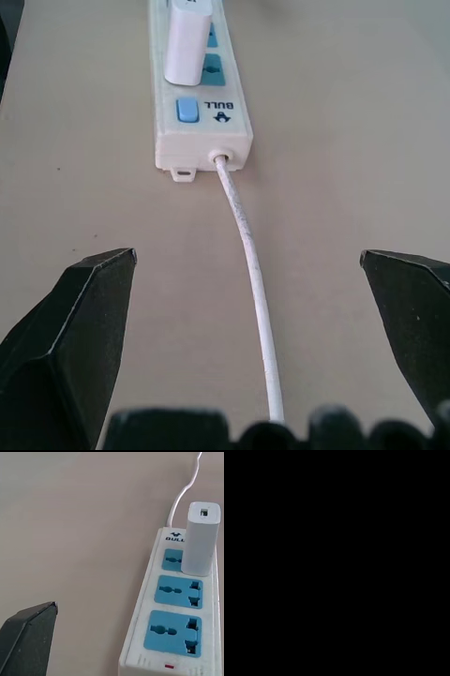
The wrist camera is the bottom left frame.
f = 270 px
Question: Wider than 5cm? I mean the white charger seen at [202, 538]. True or false?
Answer: false

Question: The white charger seen at [202, 538], length end to end, in cm? Round it.
Answer: 6cm

Question: If I'm looking through this camera, how far away is the white charger seen at [202, 538], in cm? Round it.
Answer: 20cm

